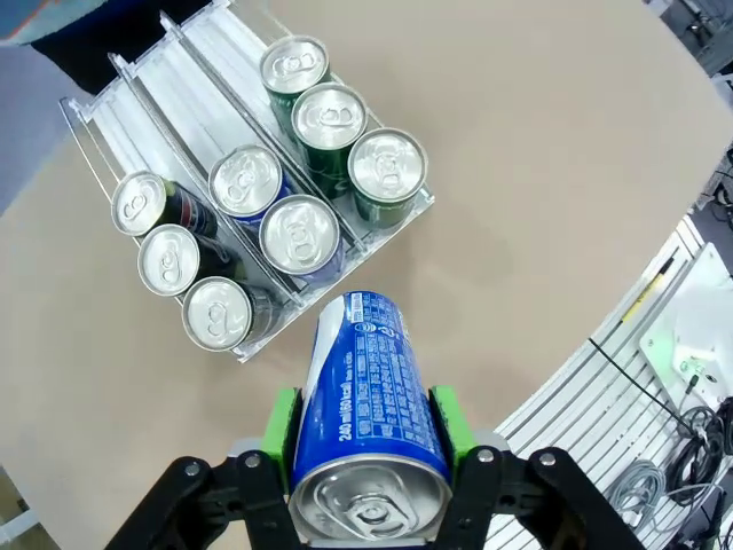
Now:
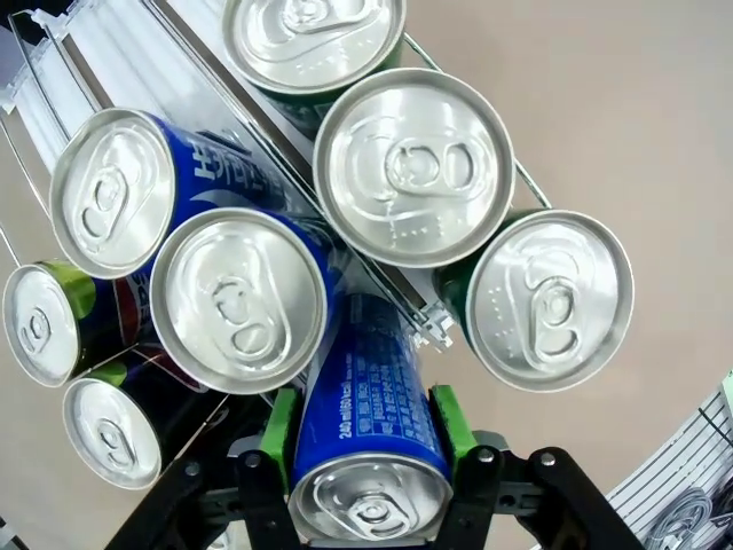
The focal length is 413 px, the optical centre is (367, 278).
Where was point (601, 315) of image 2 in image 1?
[416, 170]
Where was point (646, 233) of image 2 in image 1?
[512, 197]
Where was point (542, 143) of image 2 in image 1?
[432, 145]
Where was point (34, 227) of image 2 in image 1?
[101, 200]
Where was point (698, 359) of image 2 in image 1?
[579, 291]
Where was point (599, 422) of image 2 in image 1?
[498, 334]
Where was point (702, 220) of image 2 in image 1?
[561, 189]
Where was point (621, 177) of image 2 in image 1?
[489, 162]
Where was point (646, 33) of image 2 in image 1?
[509, 73]
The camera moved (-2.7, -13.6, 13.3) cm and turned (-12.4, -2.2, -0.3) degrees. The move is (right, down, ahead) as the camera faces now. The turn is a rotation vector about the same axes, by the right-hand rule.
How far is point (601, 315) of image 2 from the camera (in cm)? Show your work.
Match in image 1: (416, 170)
Lens distortion: too large to triangulate
Depth ≈ 10.8 cm
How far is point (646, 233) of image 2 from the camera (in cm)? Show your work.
Match in image 1: (512, 197)
Lens distortion: too large to triangulate
Depth ≈ 24.0 cm
